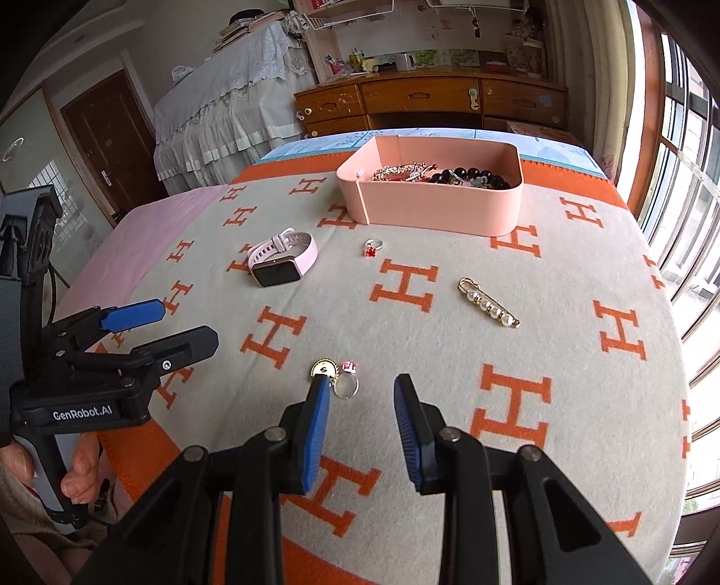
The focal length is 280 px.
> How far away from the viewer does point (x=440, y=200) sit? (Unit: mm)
207mm or so.
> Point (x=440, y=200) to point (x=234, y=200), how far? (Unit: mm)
Looks like 351mm.
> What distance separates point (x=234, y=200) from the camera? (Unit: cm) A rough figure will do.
I'd say 40cm.
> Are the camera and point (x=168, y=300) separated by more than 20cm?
yes
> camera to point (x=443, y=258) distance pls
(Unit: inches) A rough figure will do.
The camera is 8in from point (x=443, y=258).
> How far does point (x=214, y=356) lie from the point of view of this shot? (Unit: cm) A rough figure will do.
Roughly 20cm.
